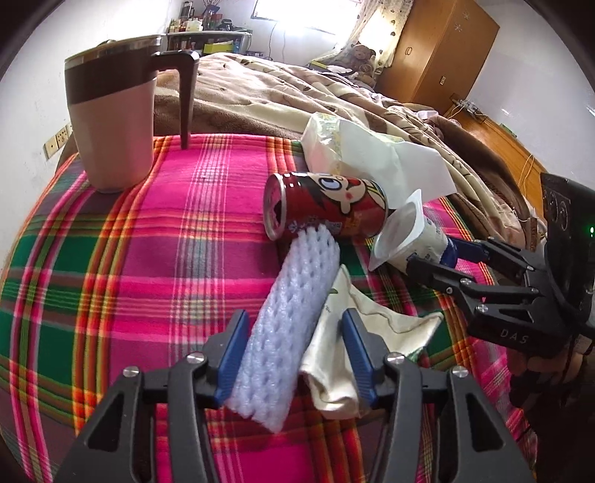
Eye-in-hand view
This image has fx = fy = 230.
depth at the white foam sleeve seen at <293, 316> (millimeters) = 100
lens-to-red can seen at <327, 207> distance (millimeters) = 142
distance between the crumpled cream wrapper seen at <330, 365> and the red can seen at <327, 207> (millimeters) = 93
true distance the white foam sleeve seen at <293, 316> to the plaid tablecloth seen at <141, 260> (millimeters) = 106
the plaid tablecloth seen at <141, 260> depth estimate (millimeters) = 126
